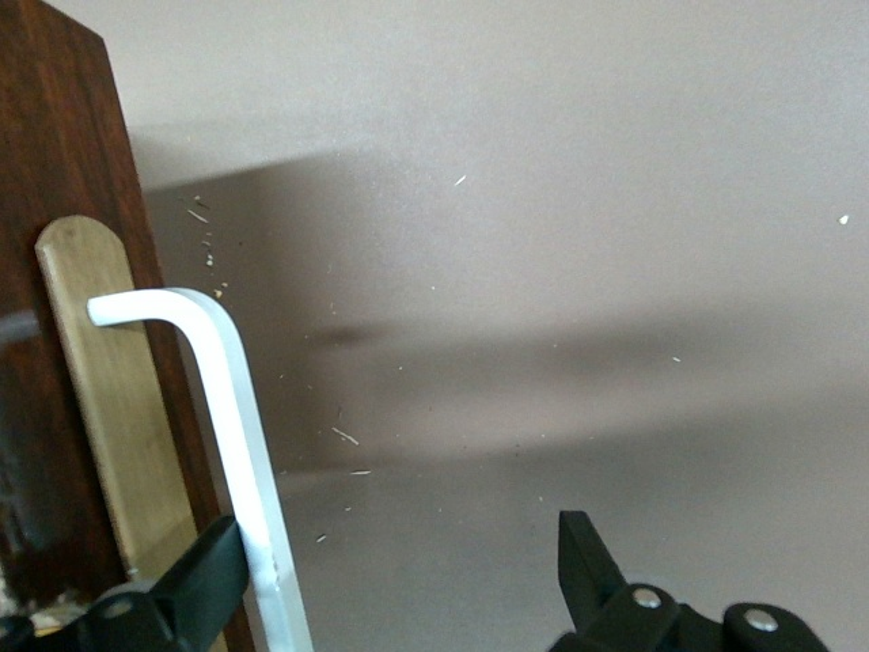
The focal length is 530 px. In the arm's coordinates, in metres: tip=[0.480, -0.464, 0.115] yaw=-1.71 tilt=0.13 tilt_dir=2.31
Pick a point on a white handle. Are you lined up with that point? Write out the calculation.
White handle: at (238, 450)
Going straight down, the gripper lands at: (438, 403)
Error right in the image ≈ -0.041 m
Error up in the image ≈ 0.035 m, ignoring height (the point only appears below the landing spot because of the viewpoint)
Image right, in the arm's axes = (cos(yaw), sin(yaw)) = (cos(-1.71), sin(-1.71)) = (-0.139, -0.990)
Image up, in the arm's axes = (-sin(yaw), cos(yaw)) = (0.990, -0.139)
Move = error right × image right + error up × image up = -0.041 × (-0.139, -0.990) + 0.035 × (0.990, -0.139) = (0.040, 0.036) m
New position = tip + move = (0.480, -0.464) + (0.040, 0.036) = (0.520, -0.428) m
Length of the move = √(0.040² + 0.036²) = 0.054 m
Lined up (within 0.02 m)? 0.054 ≥ 0.02, so no
